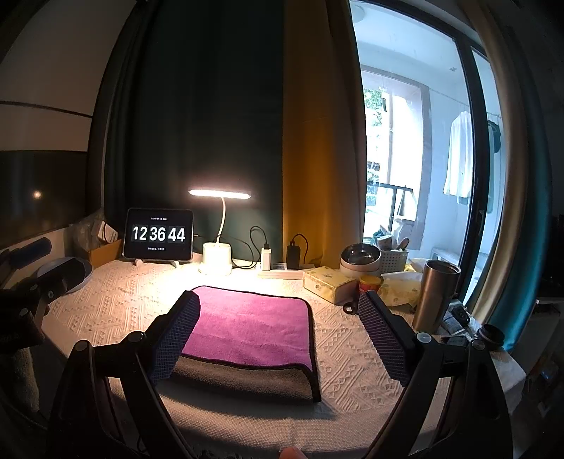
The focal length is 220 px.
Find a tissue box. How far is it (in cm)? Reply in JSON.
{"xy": [324, 281], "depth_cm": 53.9}
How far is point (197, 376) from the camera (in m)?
0.24
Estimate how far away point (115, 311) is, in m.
0.36
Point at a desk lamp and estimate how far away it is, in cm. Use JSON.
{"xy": [216, 254], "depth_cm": 66.6}
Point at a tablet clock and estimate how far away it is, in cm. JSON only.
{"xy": [155, 233], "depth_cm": 65.4}
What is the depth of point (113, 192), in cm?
65.4
